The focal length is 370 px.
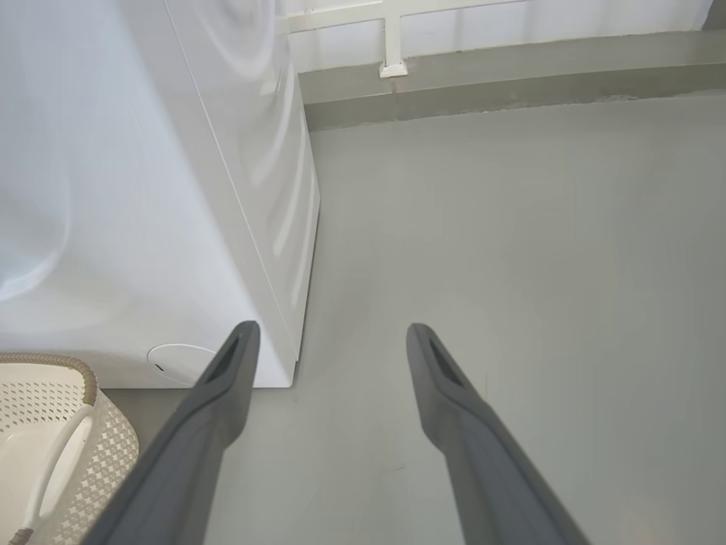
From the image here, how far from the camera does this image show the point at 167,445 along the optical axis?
57 mm

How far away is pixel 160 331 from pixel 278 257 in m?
0.14

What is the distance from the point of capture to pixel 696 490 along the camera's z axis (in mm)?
360

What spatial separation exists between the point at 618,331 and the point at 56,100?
23.63 inches

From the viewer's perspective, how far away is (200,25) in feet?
0.77

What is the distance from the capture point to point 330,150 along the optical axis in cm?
87.7

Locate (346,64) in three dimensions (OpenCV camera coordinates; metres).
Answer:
(-0.042, -0.538, 0.948)

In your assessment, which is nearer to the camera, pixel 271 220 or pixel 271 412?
pixel 271 220

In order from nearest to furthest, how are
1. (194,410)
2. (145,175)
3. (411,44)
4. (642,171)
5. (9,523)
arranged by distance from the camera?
(194,410)
(145,175)
(9,523)
(642,171)
(411,44)

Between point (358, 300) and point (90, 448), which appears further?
point (358, 300)

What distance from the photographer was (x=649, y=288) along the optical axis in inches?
20.77

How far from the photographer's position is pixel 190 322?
1.129 ft

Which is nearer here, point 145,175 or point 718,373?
point 145,175

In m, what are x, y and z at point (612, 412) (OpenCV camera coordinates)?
(0.266, 0.151, 0.420)

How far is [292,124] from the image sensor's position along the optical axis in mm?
486

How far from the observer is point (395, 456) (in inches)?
15.92

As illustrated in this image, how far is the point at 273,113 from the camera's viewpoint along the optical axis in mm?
399

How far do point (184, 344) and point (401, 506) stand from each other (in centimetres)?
27.5

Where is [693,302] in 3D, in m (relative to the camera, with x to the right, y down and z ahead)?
(0.422, 0.038, 0.506)

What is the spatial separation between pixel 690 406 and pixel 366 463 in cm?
34.9

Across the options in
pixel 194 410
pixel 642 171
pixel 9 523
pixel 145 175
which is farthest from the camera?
pixel 642 171

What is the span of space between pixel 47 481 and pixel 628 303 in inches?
26.23

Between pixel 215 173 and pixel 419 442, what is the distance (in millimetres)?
345
